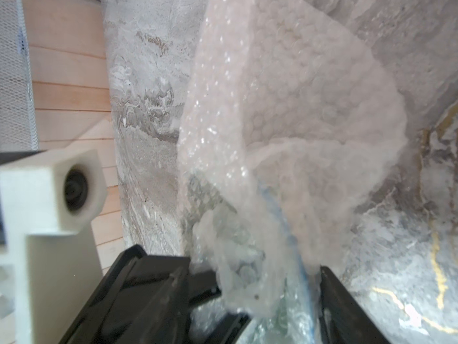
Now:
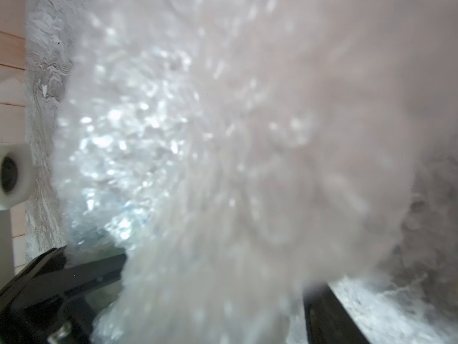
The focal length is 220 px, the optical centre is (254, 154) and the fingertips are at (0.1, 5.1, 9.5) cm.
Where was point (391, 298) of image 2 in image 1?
[373, 214]
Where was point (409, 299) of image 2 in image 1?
[386, 211]
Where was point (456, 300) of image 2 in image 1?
[420, 202]
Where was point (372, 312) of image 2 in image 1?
[362, 229]
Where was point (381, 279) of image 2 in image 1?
[363, 200]
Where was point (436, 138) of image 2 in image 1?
[382, 77]
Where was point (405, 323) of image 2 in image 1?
[387, 232]
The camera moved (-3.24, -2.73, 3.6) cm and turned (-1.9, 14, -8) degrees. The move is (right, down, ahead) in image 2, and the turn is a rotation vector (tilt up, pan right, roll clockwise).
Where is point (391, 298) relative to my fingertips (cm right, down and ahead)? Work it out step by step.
In image 1: (373, 214)
Lens distortion: small
Corrected for the turn = (373, 214) rotated by (1.9, -14, 8) degrees = (302, 212)
Disparity in x = 302 − 391 = -89 px
Pixels from centre = 302 − 254 = 48 px
Depth = (focal length × move right − pixels from centre × move ahead) / disparity = (220 × (-3.24) − 48 × 3.6) / (-89) = (-712.8 − 172.8) / (-89) = -885.6 / (-89) = 10.0 cm
Right of the camera ≈ 6.3 cm
Down from the camera ≈ 6.1 cm
Offset = (right, down, depth) − fingertips = (6.3, 6.1, 10.0) − (0.1, 5.1, 9.5) = (6.2, 1.0, 0.5) cm
Between the fingers? no
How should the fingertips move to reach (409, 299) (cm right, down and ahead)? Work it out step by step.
In image 1: (386, 211)
Lens distortion: small
Corrected for the turn = (386, 211) rotated by (1.9, -14, 8) degrees = (313, 210)
Disparity in x = 313 − 409 = -96 px
Pixels from centre = 313 − 254 = 59 px
Depth = (focal length × move right − pixels from centre × move ahead) / disparity = (220 × (-3.24) − 59 × 3.6) / (-96) = (-712.8 − 212.4) / (-96) = -925.2 / (-96) = 9.6 cm
Right of the camera ≈ 6.8 cm
Down from the camera ≈ 5.9 cm
Offset = (right, down, depth) − fingertips = (6.8, 5.9, 9.6) − (0.1, 5.1, 9.5) = (6.7, 0.8, 0.1) cm
Between the fingers? no
